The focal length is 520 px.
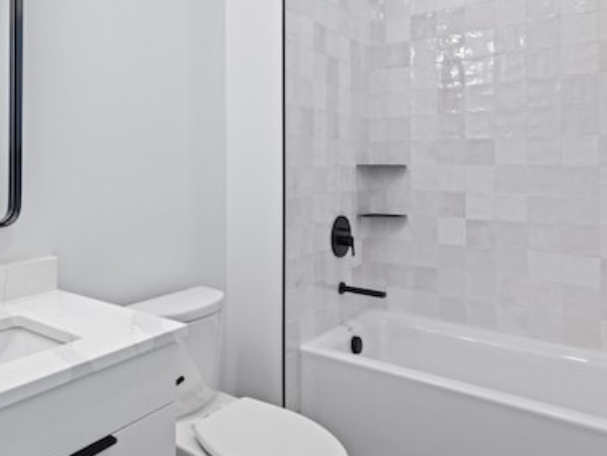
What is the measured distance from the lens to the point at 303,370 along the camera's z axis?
2226 mm

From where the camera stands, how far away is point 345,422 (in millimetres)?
2178

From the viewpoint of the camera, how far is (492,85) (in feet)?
7.98

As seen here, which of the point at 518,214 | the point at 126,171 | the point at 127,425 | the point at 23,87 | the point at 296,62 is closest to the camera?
the point at 127,425

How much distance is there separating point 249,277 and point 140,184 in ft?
2.07

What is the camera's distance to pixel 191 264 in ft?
6.59

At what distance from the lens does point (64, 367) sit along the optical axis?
3.03 feet

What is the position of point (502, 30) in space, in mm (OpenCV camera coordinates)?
(860, -878, 2383)

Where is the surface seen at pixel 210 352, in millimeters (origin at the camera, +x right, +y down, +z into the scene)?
(-324, 418, 1812)

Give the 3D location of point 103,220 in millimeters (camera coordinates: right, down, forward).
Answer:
(-647, -21, 1617)

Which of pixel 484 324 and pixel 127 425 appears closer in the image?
pixel 127 425

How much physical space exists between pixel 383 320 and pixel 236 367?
2.69 feet

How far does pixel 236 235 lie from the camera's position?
7.12 feet

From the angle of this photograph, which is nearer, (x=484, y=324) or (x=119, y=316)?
(x=119, y=316)

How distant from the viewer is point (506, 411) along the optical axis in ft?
6.22

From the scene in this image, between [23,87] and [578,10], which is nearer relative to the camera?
[23,87]

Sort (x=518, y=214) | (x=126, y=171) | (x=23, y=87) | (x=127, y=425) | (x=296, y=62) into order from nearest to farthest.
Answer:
(x=127, y=425), (x=23, y=87), (x=126, y=171), (x=296, y=62), (x=518, y=214)

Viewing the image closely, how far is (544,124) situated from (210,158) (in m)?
1.41

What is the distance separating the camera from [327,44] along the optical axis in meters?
2.29

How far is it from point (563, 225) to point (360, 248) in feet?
2.86

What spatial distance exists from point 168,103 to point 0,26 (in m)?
0.67

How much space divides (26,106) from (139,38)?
19.8 inches

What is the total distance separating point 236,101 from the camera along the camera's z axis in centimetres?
210
